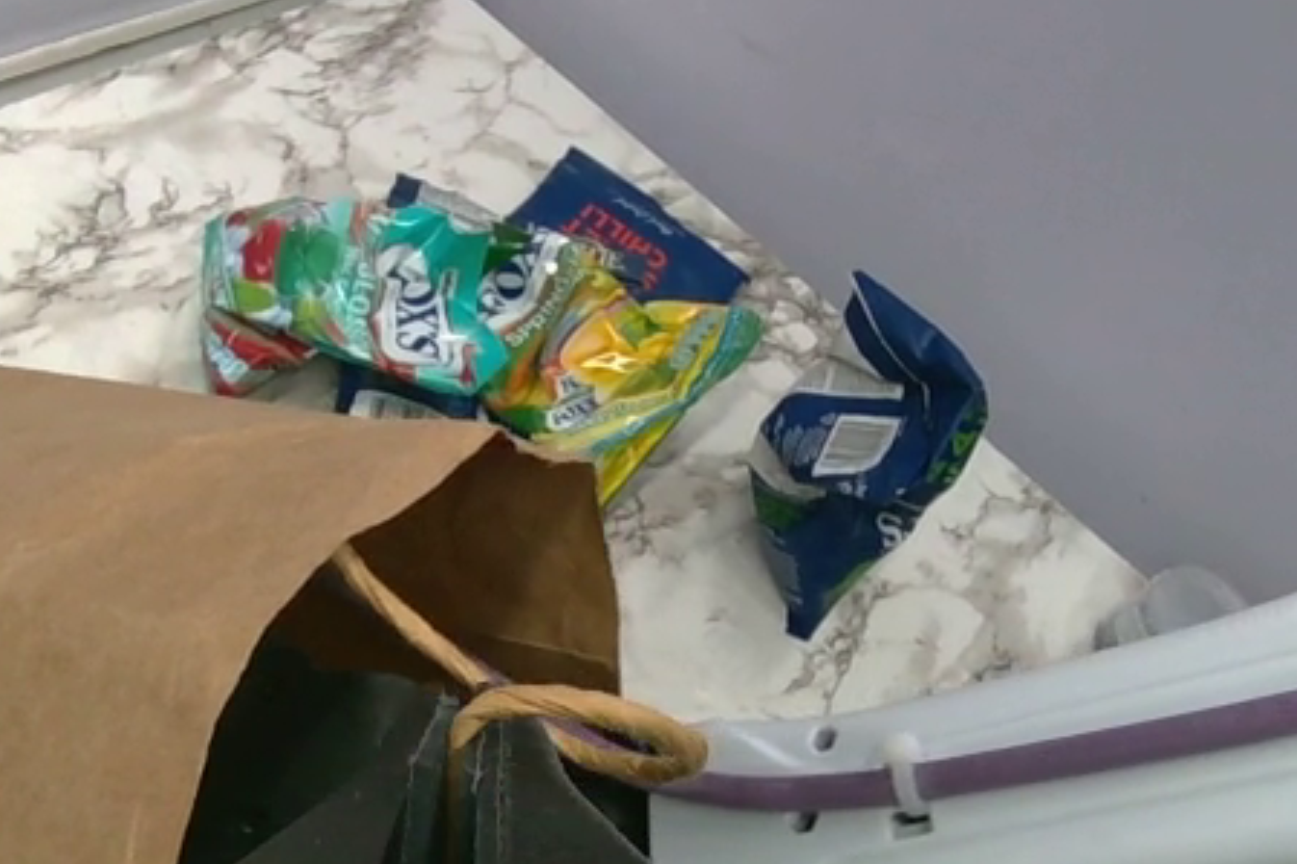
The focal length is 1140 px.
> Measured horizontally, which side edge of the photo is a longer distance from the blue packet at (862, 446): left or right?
left
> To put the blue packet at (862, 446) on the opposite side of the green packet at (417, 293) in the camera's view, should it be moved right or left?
left
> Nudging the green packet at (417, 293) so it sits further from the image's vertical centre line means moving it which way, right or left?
left
